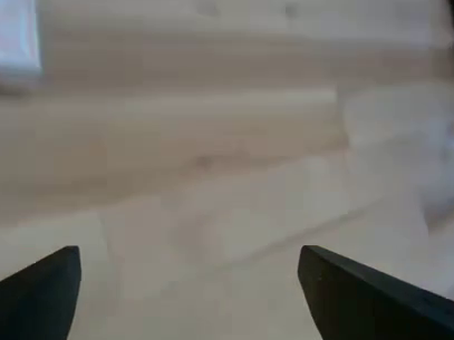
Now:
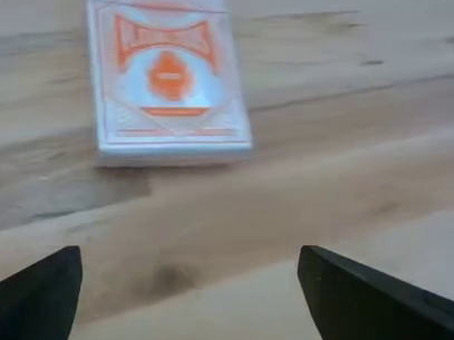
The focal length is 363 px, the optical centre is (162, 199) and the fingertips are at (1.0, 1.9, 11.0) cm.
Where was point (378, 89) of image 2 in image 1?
[209, 37]
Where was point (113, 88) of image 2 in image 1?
out of view
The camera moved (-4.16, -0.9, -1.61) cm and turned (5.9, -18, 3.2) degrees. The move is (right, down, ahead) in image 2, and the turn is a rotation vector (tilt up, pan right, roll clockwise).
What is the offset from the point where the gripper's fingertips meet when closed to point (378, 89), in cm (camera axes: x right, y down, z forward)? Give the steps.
Same point in image 1: (209, 37)
Lens distortion: small
With the camera's turn undone = (209, 37) rotated by (-5.9, 18, -3.2) degrees = (320, 62)
Disparity in x = 320 - 378 = -58 px
Pixels from centre = 320 - 162 = 158 px
Depth = (focal length * move right - pixels from centre * move ahead) / disparity = (363 * (-4.16) - 158 * (-1.61)) / (-58) = (-1510.08 - (-254.38)) / (-58) = -1255.7 / (-58) = 21.7 cm
Right of the camera: about 13.1 cm
Down from the camera: about -6.7 cm
Offset = (right, down, depth) - fingertips = (13.1, -6.7, 21.7) - (1.0, 1.9, 11.0) = (12.1, -8.6, 10.7) cm
Between the fingers? no
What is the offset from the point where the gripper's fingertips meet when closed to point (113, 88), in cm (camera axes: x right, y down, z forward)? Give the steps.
Same point in image 1: out of view, so can't triangulate
Depth: about 14.3 cm
Right of the camera = (x - centre x) * depth / focal length = (113 - 162) * 14.3 / 363 = -1.9 cm
Down from the camera = (y - centre y) * depth / focal length = (88 - 199) * 14.3 / 363 = -4.4 cm
Offset = (right, down, depth) - fingertips = (-1.9, -4.4, 14.3) - (1.0, 1.9, 11.0) = (-2.9, -6.3, 3.3) cm
Between the fingers? no
